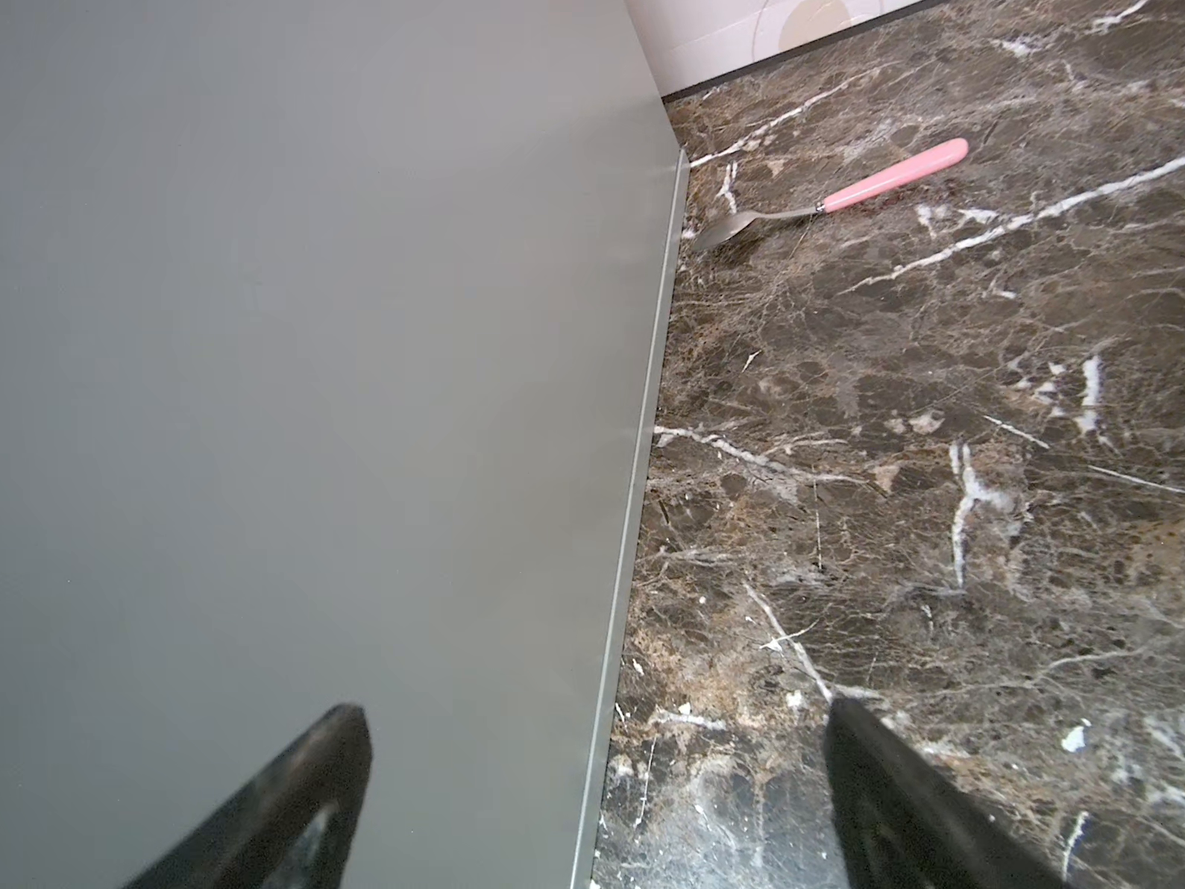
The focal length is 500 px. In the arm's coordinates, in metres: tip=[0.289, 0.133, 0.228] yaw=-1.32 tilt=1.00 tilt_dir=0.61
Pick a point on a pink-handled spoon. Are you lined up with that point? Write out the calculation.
Pink-handled spoon: at (946, 154)
Where the gripper would land if it went straight down: (784, 706)
Gap right in the picture ≈ 0.147 m
Gap up in the picture ≈ 0.291 m
Picture right, in the arm's axes = (cos(yaw), sin(yaw)) = (cos(-1.32), sin(-1.32)) = (0.248, -0.969)
Picture up, in the arm's axes = (-sin(yaw), cos(yaw)) = (0.969, 0.248)
Move = gap right × picture right + gap up × picture up = 0.147 × (0.248, -0.969) + 0.291 × (0.969, 0.248) = (0.318, -0.070) m
New position = tip + move = (0.289, 0.133) + (0.318, -0.070) = (0.607, 0.063) m
Length of the move = √(0.318² + (-0.070)²) = 0.326 m
Lined up (within 0.02 m)? 0.326 ≥ 0.02, so no
